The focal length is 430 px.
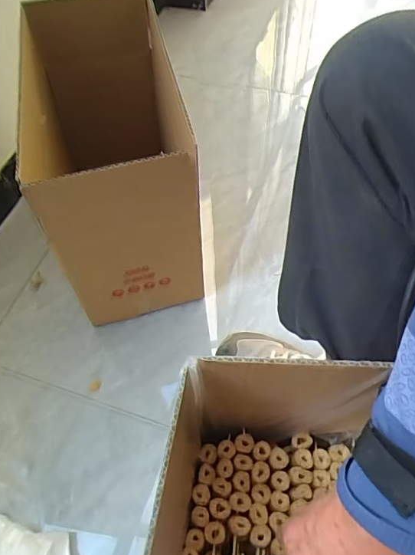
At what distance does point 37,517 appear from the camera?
22.10 inches

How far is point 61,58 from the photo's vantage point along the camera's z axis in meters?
0.702

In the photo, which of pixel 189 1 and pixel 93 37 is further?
pixel 189 1

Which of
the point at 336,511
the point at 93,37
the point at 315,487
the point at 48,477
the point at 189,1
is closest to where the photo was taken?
the point at 336,511

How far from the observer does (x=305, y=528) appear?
0.313m

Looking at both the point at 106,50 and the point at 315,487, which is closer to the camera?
the point at 315,487

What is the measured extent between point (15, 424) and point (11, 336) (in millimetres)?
153

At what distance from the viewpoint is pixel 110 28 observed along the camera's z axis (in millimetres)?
653

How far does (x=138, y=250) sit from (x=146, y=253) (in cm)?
1.7

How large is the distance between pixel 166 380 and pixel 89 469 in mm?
160

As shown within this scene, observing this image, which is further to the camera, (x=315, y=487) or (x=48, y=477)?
(x=48, y=477)

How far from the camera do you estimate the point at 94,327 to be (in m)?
0.704

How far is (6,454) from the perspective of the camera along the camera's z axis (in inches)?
23.26

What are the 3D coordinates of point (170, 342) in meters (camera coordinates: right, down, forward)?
(-0.059, 0.102, 0.687)

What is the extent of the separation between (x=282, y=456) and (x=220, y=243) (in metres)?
0.458

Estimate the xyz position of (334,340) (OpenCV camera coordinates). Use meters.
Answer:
(0.134, 0.066, 0.458)

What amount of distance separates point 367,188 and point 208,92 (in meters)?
0.812

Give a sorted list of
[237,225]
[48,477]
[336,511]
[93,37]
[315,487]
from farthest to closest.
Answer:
[237,225]
[93,37]
[48,477]
[315,487]
[336,511]

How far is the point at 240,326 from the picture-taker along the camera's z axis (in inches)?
28.03

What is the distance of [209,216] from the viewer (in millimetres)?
836

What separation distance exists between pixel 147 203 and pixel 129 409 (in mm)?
319

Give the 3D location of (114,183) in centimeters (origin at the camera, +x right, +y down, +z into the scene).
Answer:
(-9.7, -9.8, 45.2)

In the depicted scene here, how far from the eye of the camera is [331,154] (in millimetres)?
328
